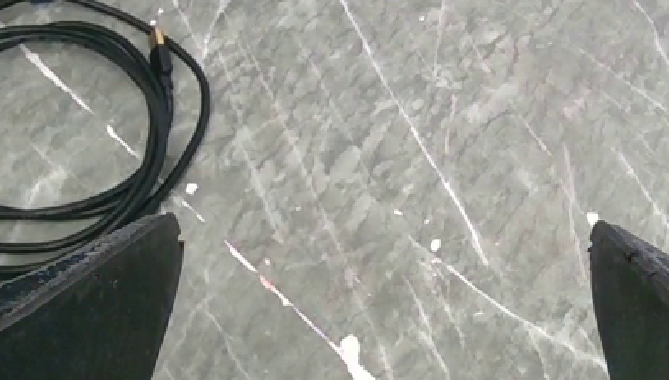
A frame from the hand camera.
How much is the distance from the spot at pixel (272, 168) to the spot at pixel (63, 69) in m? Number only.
0.137

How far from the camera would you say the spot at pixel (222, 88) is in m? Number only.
0.444

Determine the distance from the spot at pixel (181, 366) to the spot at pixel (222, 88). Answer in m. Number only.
0.169

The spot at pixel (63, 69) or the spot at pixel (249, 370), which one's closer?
spot at pixel (249, 370)

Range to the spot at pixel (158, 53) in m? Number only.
0.431

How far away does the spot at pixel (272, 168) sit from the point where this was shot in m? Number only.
0.423

